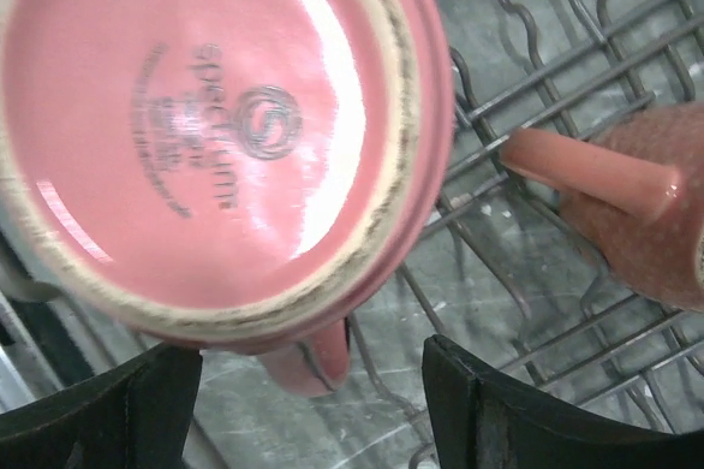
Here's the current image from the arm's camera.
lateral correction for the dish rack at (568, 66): Right 3.9 inches.
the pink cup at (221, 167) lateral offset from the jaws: Left 0.6 inches.
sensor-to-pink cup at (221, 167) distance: 3.2 inches.
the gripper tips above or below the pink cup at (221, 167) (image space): Below.
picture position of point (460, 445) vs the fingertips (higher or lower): Lower.
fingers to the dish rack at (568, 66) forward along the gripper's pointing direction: 4.2 inches.
